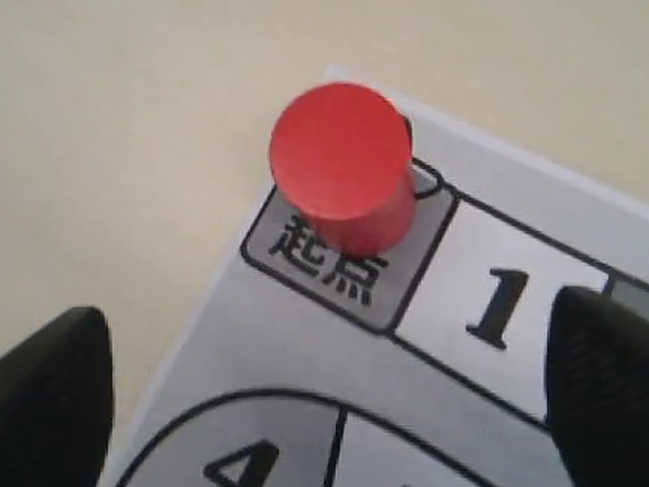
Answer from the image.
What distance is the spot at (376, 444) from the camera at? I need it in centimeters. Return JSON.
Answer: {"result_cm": 21.2}
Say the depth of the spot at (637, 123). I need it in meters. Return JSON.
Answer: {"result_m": 0.217}
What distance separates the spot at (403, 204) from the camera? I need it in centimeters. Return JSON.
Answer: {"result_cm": 19.1}
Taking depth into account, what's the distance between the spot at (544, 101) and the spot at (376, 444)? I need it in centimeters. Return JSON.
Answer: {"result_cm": 11.1}
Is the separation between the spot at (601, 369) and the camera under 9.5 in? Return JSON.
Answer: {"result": true}
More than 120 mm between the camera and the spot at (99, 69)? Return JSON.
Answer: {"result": true}
